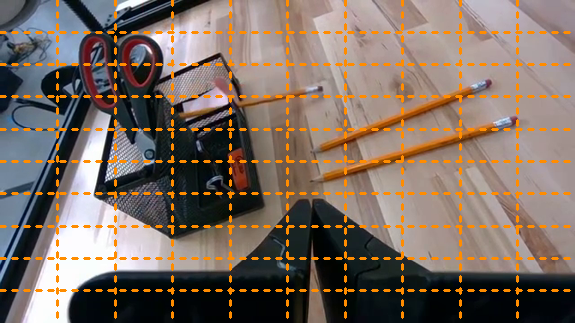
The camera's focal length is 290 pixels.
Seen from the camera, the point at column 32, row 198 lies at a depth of 39.0 centimeters.
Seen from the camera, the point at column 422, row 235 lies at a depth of 23.3 centimeters.
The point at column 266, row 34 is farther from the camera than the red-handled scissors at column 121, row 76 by 19.8 centimeters.
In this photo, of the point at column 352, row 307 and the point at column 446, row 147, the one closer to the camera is the point at column 352, row 307.
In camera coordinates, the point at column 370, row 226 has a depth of 25.0 centimeters.
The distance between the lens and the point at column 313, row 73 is 37.7 centimeters.
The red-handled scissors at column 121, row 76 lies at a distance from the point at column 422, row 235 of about 29.3 centimeters.
